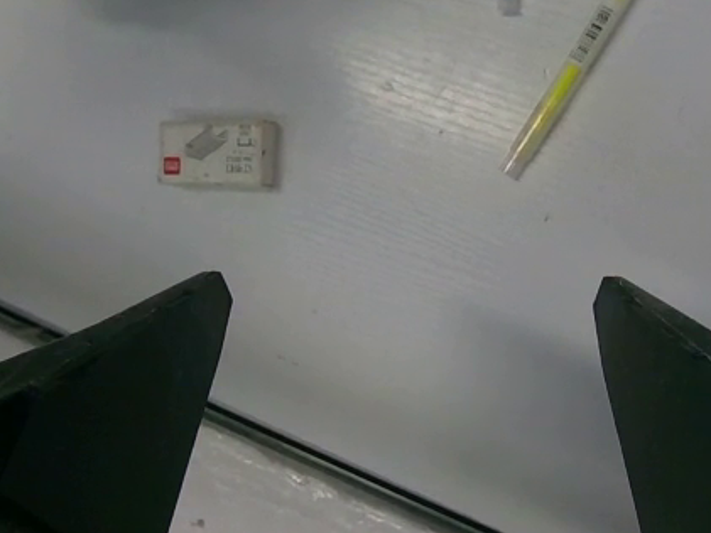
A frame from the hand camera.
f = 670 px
Operator: Can you tell how far pixel (186, 223) is from the camera?
[a] 59.4 cm
[b] 33.8 cm
Robot: b
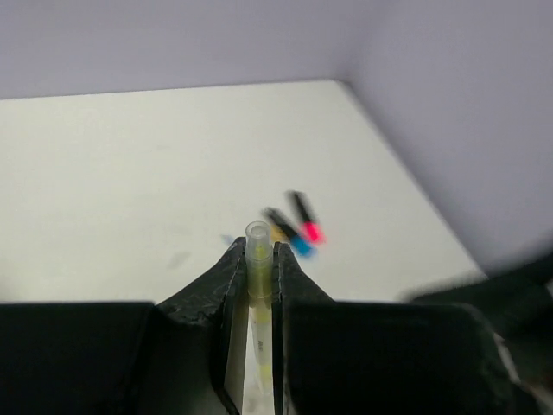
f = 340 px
Operator: Can you tell how far pixel (475, 367) is from the camera?
[a] 1.6 cm
[b] 3.1 cm
Robot: b
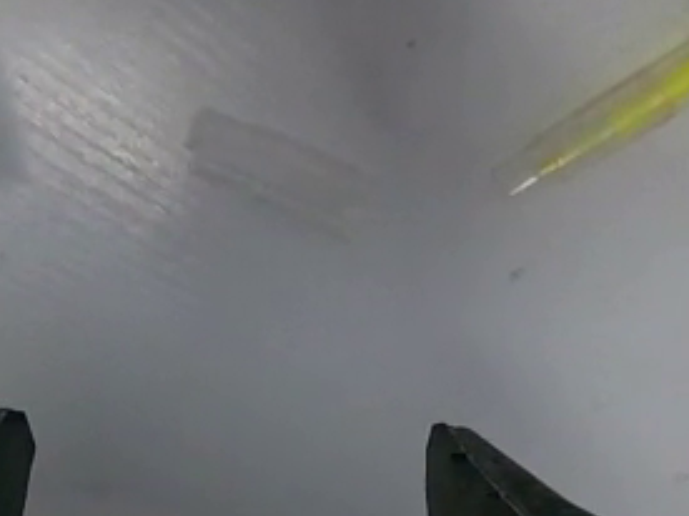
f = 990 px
Operator: Can you tell how far pixel (68, 3) is from the camera?
[a] 28.7 cm
[b] 15.3 cm
Robot: b
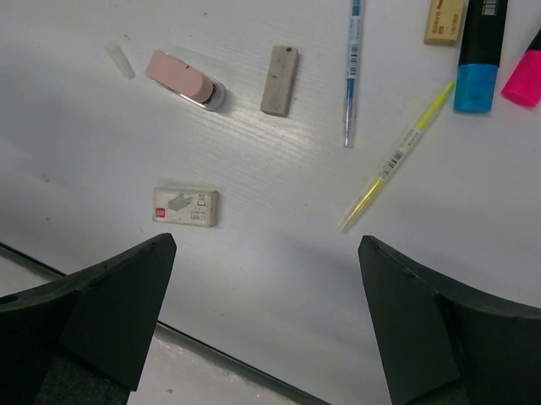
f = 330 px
Operator: Can you tell how far pixel (79, 378) is from the camera?
[a] 8.0 cm
[b] 11.5 cm
Robot: a
